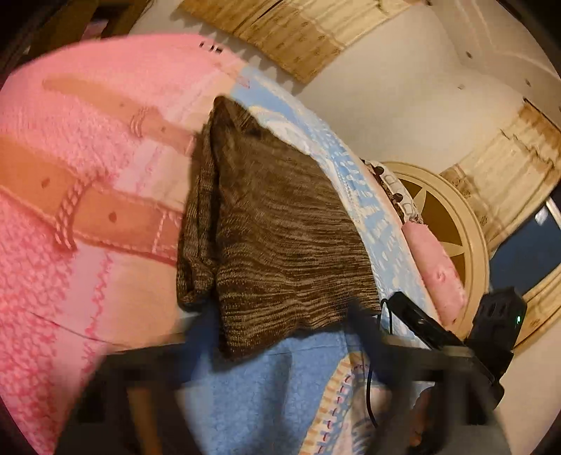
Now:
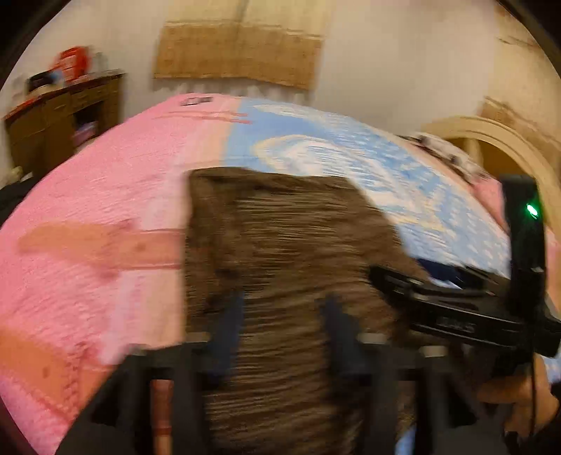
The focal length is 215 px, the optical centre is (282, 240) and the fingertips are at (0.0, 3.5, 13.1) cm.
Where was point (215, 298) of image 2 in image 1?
[215, 192]
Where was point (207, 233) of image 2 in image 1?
[219, 144]
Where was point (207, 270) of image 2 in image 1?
[212, 167]
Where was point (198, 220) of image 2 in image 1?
[213, 133]
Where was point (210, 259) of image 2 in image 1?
[218, 159]
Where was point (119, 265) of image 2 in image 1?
[145, 133]
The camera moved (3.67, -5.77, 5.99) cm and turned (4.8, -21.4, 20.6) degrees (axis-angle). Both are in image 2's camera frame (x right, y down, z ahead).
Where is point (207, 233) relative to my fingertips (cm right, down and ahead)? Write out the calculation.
Match in image 1: (219, 144)
Lens distortion: too large to triangulate
Depth ~ 14.3 cm
Right of the camera ~ -5.2 cm
Down from the camera ~ -0.5 cm
From the fingertips = (right, down, depth) - fingertips = (-5.2, -0.5, 14.3) - (0.0, 3.5, 13.1) = (-5.2, -4.0, 1.2) cm
Would closing now pinch that exact spot? no
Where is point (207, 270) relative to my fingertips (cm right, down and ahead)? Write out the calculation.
Match in image 1: (212, 167)
Lens distortion: too large to triangulate
Depth ~ 12.7 cm
Right of the camera ~ -4.7 cm
Down from the camera ~ 1.8 cm
From the fingertips = (right, down, depth) - fingertips = (-4.7, 1.8, 12.7) - (0.0, 3.5, 13.1) = (-4.7, -1.7, -0.4) cm
Would closing now pinch that exact spot? maybe
